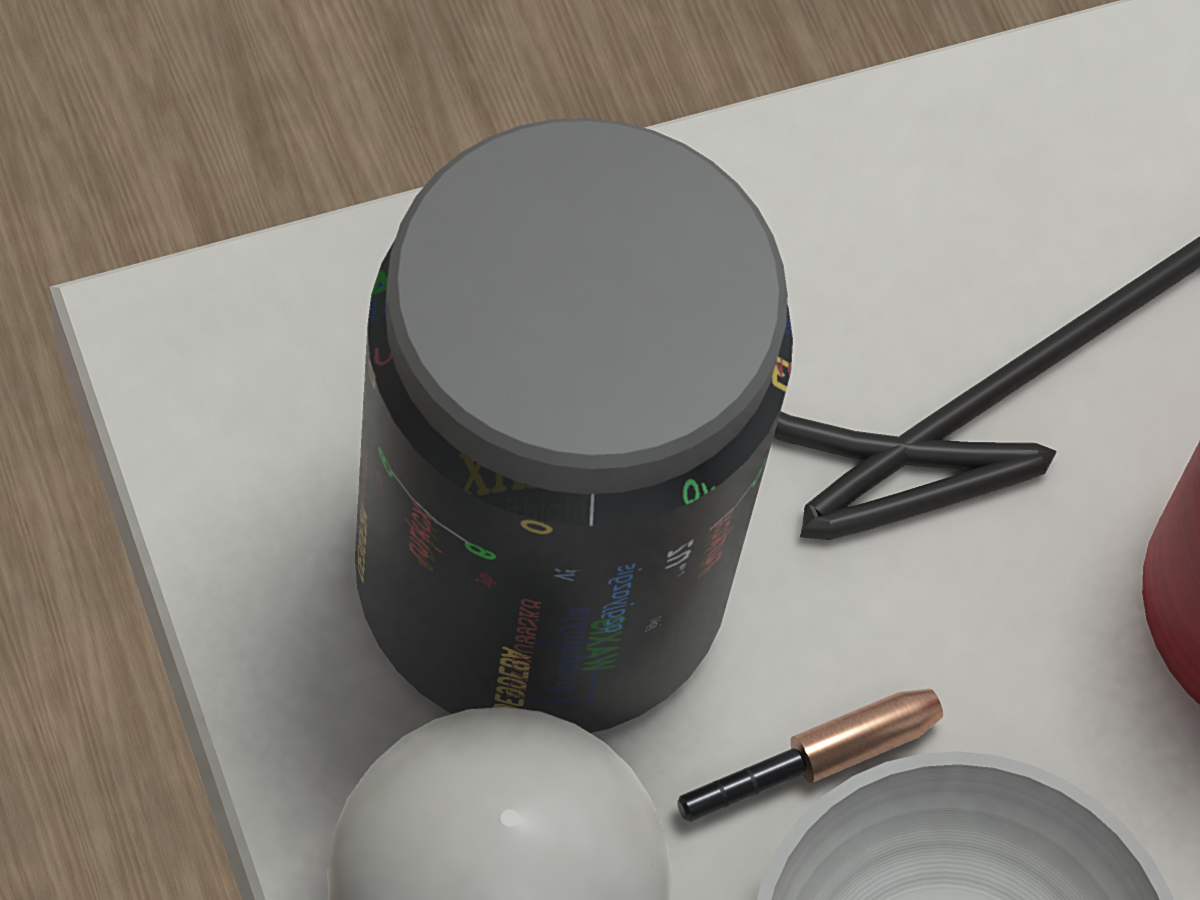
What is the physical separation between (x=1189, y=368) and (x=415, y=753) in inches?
9.18

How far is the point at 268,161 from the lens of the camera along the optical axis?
5.511ft

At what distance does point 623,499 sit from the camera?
69.8 centimetres

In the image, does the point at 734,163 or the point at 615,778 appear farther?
the point at 734,163

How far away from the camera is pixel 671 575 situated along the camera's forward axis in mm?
733

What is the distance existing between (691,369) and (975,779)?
139 millimetres

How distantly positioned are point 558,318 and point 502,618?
0.08 meters

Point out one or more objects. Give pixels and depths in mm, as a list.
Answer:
- plug [823, 750]: 795 mm

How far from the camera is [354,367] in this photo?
84.1 cm

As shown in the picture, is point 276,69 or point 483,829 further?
point 276,69

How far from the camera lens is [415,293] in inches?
27.39

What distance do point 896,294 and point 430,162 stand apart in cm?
84.5

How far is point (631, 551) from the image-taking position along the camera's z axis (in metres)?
0.71

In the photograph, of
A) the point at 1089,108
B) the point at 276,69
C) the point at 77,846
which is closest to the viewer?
the point at 1089,108

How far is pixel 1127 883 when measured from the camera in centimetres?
77.5

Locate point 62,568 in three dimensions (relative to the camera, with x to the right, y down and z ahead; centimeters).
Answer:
(-23.6, 5.2, 157.8)

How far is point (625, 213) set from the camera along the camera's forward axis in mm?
708

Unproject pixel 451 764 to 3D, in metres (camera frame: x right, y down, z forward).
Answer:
(-0.030, 0.064, 0.726)
